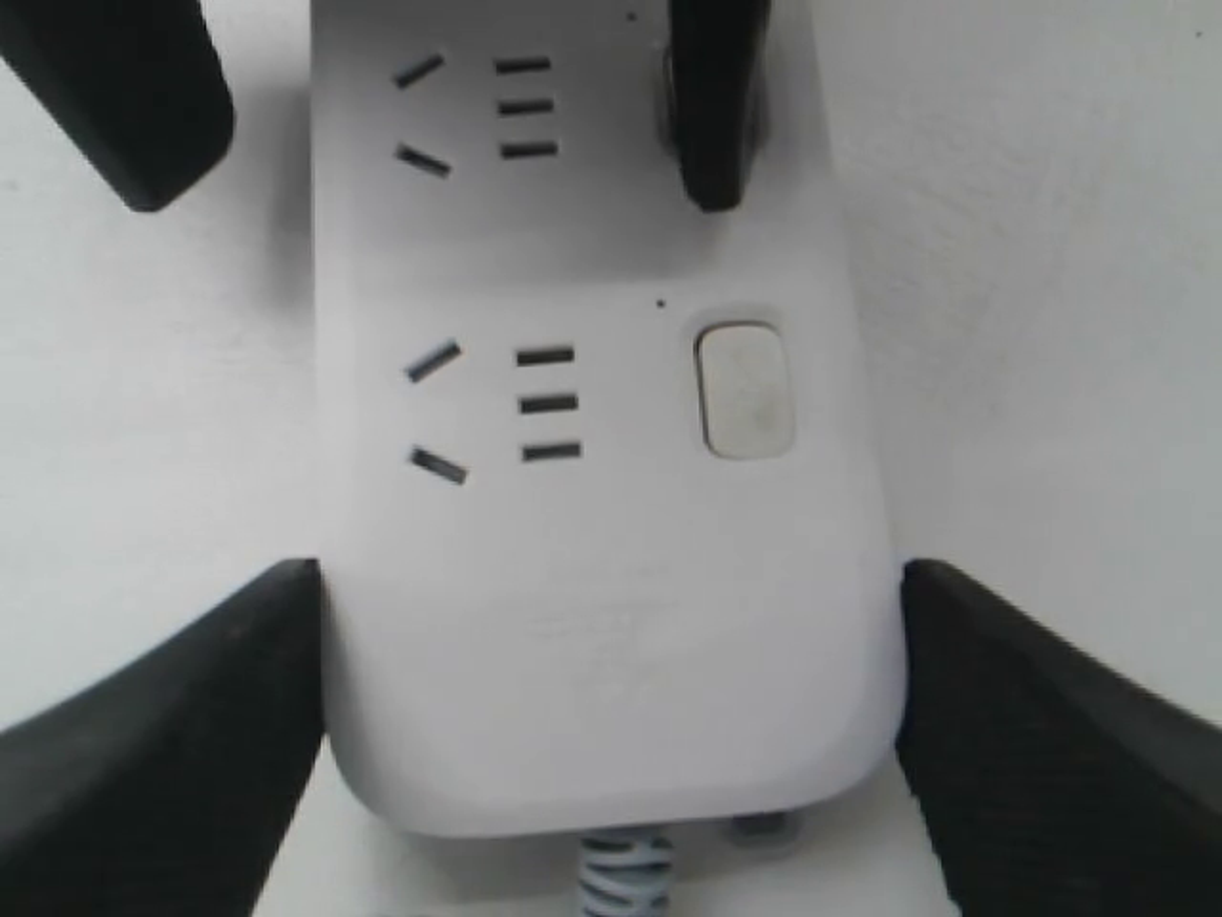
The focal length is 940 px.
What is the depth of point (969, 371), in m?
0.147
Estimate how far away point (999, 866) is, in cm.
9.4
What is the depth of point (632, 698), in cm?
10.6
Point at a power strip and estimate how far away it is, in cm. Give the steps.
Location: (613, 572)
Edges: (325, 420), (865, 406)
Span in the image = sqrt((865 - 325)^2 + (420 - 406)^2) = 540 px
Real span ≈ 6.5 cm
Distance from the camera = focal length * real span / span in the image = 940 * 6.5 / 540 = 11.3 cm
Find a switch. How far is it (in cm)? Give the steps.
Location: (739, 358)
Edges: (738, 325), (753, 458)
Span in the image = sqrt((753 - 738)^2 + (458 - 325)^2) = 134 px
Real span ≈ 1.6 cm
Distance from the camera = focal length * real span / span in the image = 940 * 1.6 / 134 = 11.2 cm
